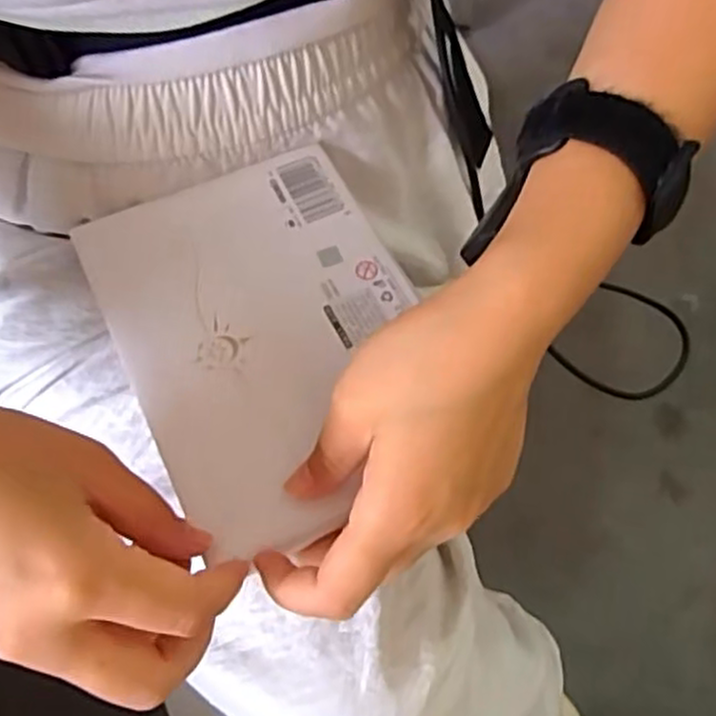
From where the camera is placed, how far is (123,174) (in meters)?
0.345

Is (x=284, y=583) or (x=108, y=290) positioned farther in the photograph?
(x=108, y=290)

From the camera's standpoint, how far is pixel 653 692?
2.915ft

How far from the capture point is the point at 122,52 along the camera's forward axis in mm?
319

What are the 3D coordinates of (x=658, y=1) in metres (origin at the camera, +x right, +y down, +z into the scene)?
(0.108, -0.128, 0.269)

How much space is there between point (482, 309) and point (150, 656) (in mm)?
147

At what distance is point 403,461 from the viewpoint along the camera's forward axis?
23.6 centimetres

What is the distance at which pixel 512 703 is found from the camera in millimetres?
376

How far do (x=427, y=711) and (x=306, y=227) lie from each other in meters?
0.213

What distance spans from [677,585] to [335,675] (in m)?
0.766

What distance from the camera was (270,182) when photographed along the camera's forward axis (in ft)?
1.175

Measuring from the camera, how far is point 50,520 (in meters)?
0.211

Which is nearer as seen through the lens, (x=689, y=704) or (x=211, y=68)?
(x=211, y=68)

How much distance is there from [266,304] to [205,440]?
0.069 m

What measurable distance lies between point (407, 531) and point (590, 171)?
13.6cm

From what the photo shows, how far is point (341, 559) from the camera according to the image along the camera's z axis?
0.238 meters

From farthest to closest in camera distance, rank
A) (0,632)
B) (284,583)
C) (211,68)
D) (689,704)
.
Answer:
(689,704) → (211,68) → (284,583) → (0,632)

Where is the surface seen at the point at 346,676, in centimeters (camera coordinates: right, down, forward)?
(-0.5, 12.1, 28.5)

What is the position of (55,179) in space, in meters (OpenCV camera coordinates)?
(-0.141, -0.083, 0.350)

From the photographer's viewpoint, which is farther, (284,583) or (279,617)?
(279,617)

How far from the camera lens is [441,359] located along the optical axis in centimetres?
23.7

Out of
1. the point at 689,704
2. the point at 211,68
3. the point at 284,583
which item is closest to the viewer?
the point at 284,583

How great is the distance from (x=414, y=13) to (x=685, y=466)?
75.4 centimetres
